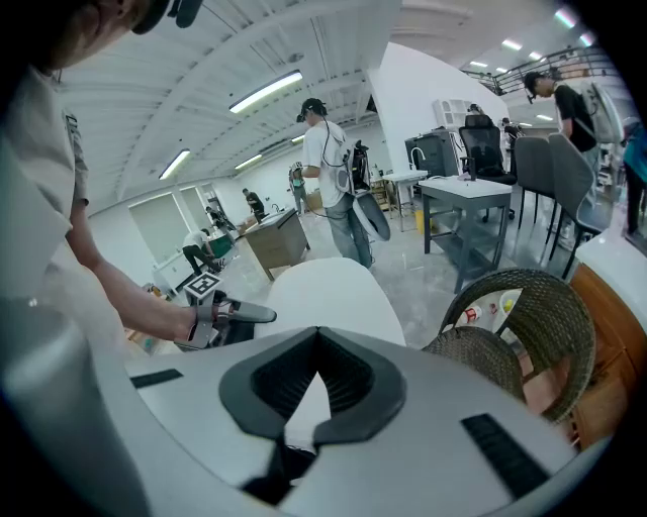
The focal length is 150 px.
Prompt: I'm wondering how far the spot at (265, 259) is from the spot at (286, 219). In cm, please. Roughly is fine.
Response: It comes to 58cm.

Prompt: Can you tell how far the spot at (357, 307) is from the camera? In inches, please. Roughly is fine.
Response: Looks like 10in.

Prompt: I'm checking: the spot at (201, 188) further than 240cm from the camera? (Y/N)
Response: Y

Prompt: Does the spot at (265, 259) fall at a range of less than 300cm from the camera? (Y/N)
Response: Y

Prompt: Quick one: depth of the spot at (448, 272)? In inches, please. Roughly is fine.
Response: The camera is 47in from the spot at (448, 272).

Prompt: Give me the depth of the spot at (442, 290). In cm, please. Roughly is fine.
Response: 106cm, roughly.

